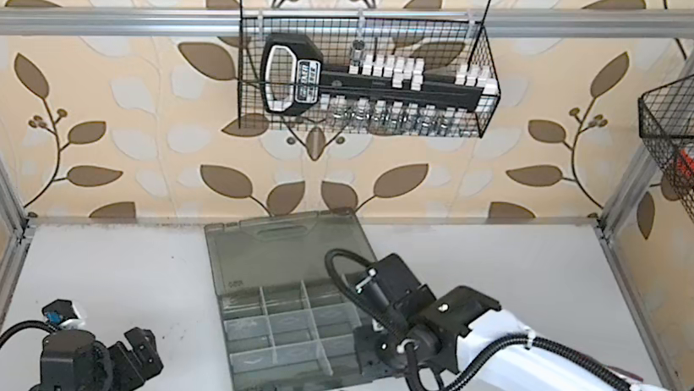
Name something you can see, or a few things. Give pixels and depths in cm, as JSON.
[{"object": "socket set rail", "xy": [365, 93], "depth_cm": 85.8}]
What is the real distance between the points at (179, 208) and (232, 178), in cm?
13.5
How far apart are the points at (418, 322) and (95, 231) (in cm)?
79.0
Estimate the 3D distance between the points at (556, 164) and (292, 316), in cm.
57.6
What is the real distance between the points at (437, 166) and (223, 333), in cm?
51.3
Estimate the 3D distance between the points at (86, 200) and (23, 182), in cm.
12.1
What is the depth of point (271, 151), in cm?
114.3
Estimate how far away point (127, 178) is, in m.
1.19
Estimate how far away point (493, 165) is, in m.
1.17
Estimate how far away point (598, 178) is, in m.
1.18
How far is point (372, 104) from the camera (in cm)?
87.9
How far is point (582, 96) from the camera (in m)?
1.04
